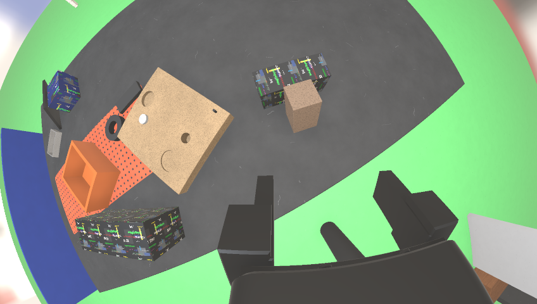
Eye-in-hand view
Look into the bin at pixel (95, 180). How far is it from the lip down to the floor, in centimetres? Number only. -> 7
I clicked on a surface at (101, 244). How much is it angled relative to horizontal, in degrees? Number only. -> 0
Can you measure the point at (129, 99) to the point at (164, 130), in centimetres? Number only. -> 15
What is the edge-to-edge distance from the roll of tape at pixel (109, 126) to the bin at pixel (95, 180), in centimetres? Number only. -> 5
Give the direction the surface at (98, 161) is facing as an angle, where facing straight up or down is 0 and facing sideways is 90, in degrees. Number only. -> 90
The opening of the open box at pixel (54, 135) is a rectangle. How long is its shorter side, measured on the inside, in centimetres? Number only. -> 5
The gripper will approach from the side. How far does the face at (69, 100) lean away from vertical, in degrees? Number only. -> 0
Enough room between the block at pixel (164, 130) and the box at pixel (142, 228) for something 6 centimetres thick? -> no
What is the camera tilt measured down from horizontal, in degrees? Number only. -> 86
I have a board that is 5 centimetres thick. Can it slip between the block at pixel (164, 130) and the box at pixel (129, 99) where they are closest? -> no
